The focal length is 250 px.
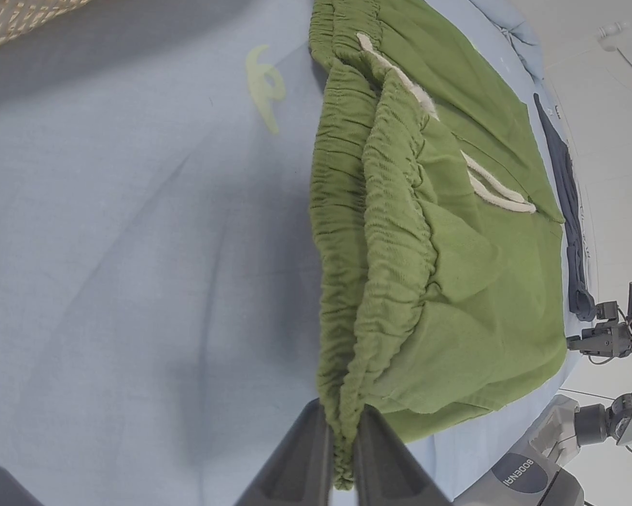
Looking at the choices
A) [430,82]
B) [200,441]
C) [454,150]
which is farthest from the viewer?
[430,82]

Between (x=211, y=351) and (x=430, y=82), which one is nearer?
(x=211, y=351)

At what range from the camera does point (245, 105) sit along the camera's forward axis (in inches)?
4.19

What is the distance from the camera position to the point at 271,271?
0.10 m

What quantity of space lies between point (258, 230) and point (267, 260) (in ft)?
0.04

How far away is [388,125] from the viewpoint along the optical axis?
0.298 feet

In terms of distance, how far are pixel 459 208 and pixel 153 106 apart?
147mm

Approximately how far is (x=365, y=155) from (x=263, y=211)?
47 mm

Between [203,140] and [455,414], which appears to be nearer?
[203,140]

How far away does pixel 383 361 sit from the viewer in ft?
0.24

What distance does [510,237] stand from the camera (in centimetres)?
17.3

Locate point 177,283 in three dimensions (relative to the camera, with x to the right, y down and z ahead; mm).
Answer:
(-51, 10, 86)

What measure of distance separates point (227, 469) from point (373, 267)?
10.2 centimetres

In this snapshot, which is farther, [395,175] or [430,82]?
[430,82]

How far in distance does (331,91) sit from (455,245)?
0.09 meters

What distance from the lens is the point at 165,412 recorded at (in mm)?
75

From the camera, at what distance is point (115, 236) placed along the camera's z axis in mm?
78

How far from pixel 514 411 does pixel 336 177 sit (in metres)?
0.33

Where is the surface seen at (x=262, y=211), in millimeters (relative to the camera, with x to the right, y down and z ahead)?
(-23, -17, 105)

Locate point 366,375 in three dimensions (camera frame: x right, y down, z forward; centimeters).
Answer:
(1.5, 3.9, 7.2)

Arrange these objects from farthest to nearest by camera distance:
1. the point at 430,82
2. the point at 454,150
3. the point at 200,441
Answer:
the point at 430,82
the point at 454,150
the point at 200,441

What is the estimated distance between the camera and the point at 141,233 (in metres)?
0.08

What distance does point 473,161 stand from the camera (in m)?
0.15
